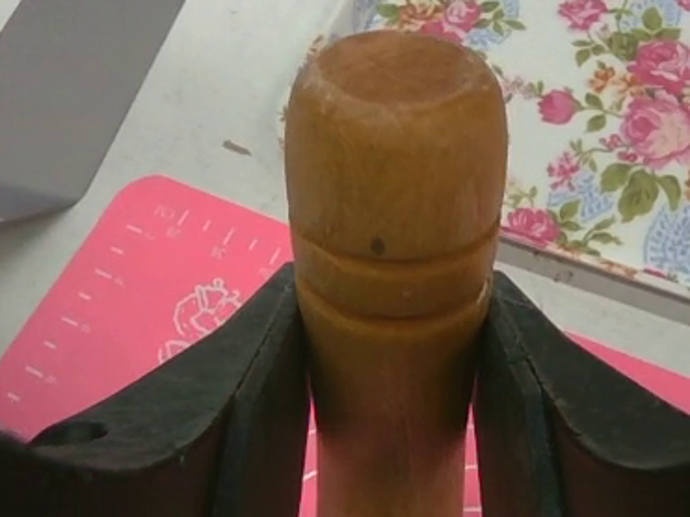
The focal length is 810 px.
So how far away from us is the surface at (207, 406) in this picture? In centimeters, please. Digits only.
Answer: 8.5
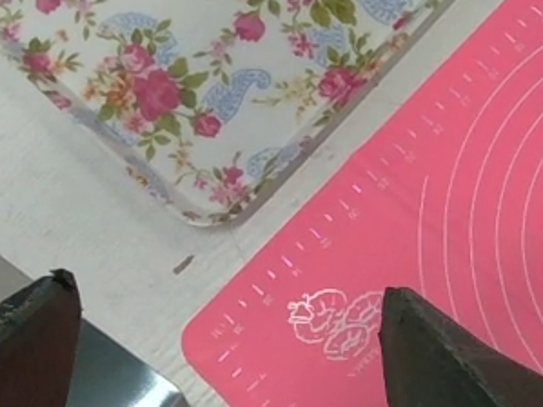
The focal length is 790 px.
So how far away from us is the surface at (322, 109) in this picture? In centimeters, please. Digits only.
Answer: 37.8
